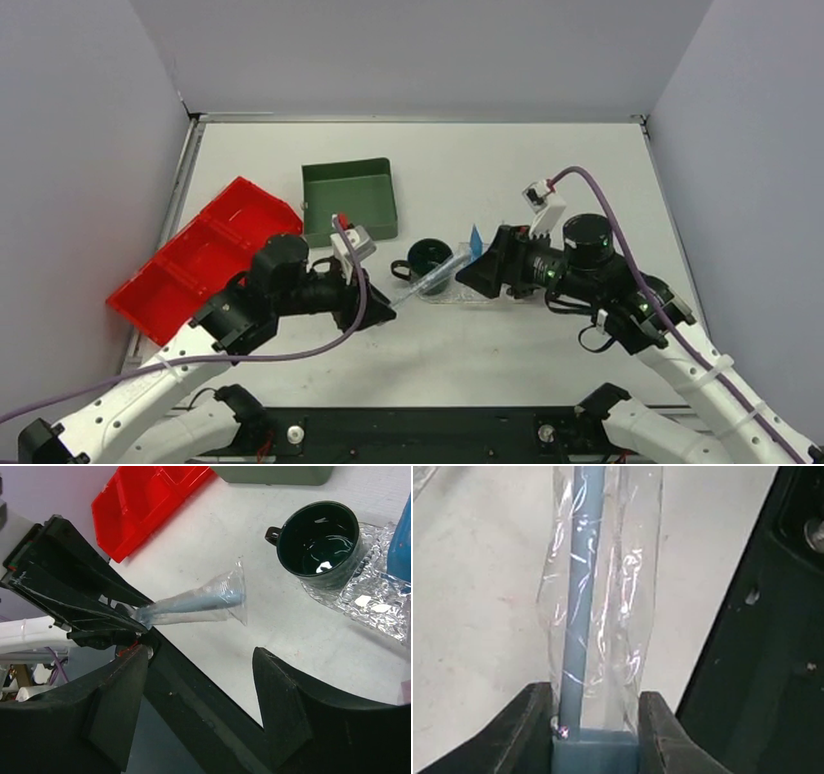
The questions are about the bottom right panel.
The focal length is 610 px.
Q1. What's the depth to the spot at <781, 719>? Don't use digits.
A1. forty-two centimetres

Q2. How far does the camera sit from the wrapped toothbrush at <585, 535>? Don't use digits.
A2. fourteen centimetres

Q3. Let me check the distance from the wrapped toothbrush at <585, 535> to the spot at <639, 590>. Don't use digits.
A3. two centimetres

